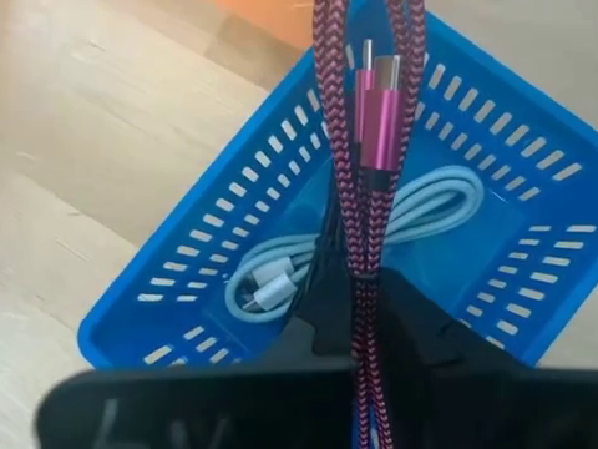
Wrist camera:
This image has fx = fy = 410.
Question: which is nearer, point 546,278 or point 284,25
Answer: Point 546,278, I think.

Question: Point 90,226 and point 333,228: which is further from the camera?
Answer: It's point 90,226.

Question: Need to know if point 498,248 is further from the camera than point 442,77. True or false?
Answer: true

